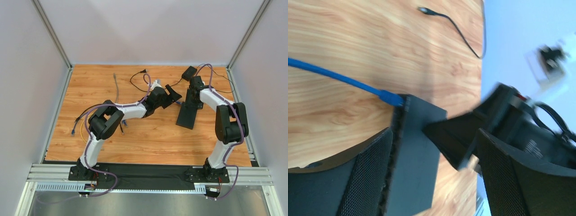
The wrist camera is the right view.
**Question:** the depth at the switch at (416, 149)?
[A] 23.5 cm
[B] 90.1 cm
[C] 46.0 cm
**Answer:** A

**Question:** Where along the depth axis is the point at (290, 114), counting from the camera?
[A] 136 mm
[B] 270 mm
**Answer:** A

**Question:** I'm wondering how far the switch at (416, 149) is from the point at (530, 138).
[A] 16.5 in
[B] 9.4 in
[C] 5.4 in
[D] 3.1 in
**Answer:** C

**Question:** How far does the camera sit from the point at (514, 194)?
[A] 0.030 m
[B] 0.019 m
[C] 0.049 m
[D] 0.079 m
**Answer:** D

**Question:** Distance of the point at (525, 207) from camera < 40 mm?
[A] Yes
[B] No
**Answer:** B

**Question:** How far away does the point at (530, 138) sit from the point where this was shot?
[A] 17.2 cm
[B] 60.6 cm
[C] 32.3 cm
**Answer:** A

